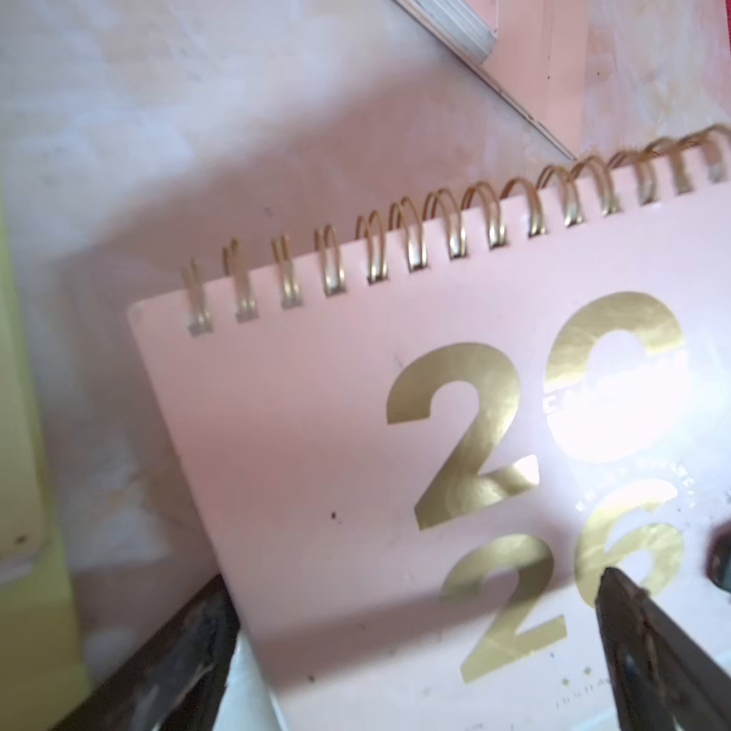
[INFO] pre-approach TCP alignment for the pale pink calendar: 14 millimeters to the right and 43 millimeters up
